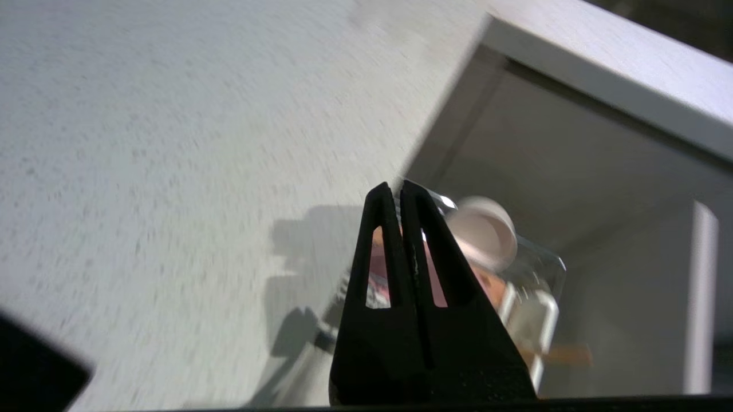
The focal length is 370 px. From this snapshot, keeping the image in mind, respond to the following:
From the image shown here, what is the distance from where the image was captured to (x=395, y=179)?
306 mm

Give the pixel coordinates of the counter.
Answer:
(171, 143)

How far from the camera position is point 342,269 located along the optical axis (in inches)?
10.61

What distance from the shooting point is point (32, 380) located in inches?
8.64

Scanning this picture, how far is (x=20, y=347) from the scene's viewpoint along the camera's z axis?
0.742 feet

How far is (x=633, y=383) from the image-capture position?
1.387 feet

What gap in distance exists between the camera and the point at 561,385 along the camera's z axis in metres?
0.536

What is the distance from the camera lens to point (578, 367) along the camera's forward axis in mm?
526
